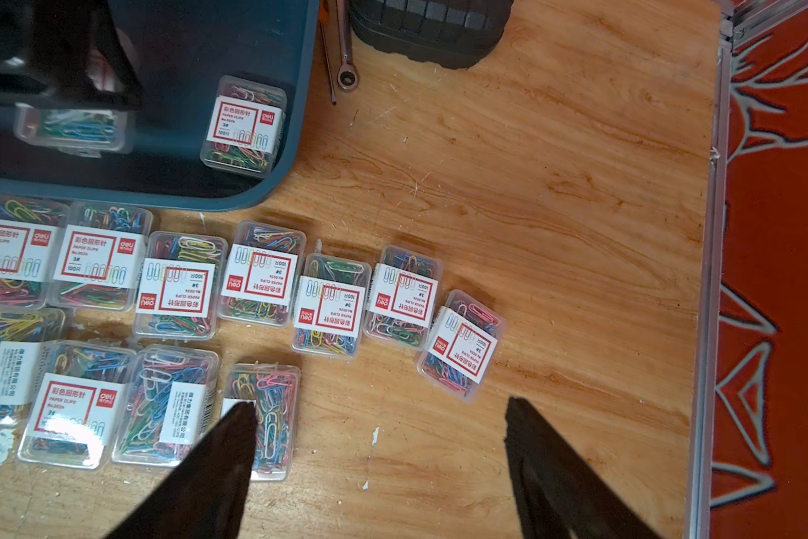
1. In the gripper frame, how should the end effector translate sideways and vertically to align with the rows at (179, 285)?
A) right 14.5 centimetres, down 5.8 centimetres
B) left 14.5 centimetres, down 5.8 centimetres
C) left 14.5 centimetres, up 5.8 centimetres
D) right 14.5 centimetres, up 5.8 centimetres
B)
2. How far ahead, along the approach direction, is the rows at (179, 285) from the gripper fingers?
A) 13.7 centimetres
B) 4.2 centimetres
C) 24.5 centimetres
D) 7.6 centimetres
A)
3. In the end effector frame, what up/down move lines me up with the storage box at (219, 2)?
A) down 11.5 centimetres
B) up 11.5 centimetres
B)
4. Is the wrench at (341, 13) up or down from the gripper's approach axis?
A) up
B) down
A)
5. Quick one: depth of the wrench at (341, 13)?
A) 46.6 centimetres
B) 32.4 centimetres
B)
